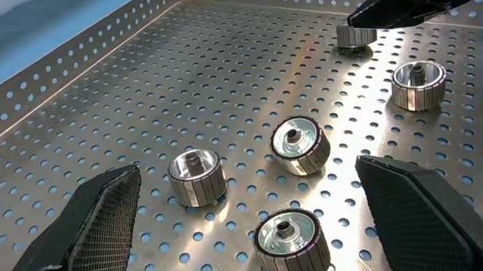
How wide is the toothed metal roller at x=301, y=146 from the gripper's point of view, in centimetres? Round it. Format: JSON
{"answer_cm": 3}
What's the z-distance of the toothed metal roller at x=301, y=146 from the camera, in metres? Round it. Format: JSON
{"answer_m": 0.21}
